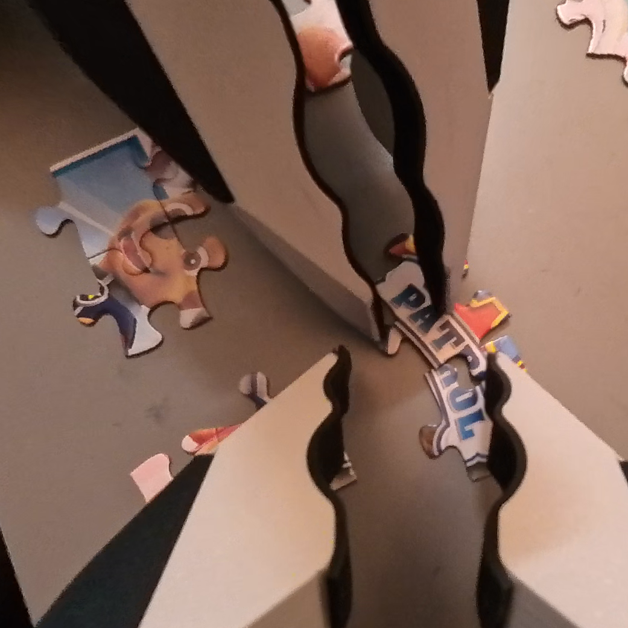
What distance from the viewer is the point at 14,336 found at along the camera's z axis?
19.9cm

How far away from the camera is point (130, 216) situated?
7.97 inches

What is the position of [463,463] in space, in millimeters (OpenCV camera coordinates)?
(50, 49, 150)

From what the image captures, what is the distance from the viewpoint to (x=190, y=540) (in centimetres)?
7.6

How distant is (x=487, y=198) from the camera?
0.17 m

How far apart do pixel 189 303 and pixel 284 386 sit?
0.148 ft

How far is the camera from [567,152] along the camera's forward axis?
172mm

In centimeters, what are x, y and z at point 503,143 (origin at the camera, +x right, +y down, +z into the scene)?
(7.0, -6.1, 17.8)

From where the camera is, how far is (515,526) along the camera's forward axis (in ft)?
0.22

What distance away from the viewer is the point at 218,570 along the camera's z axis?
7.0cm

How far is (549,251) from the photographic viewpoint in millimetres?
163
